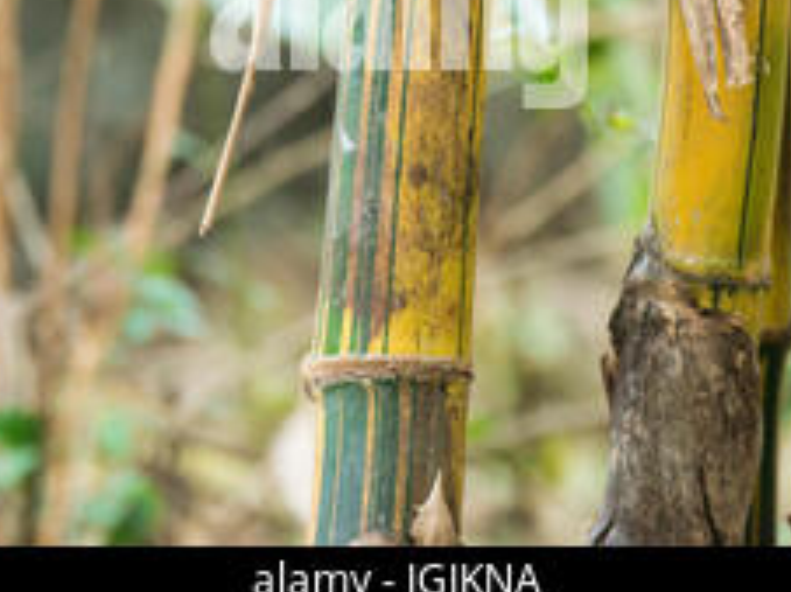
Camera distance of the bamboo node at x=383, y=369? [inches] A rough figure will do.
Its depth is about 43 inches.
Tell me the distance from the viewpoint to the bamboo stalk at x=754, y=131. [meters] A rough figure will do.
It's roughly 1.12 meters from the lens.
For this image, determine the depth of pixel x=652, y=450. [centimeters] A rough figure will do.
Roughly 110 centimeters from the viewpoint.
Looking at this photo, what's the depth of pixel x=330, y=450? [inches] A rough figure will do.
The camera is 44 inches from pixel x=330, y=450.
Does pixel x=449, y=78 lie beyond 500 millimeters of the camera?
yes
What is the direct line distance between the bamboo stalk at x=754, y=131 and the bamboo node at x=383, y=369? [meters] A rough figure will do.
roughly 0.21 meters
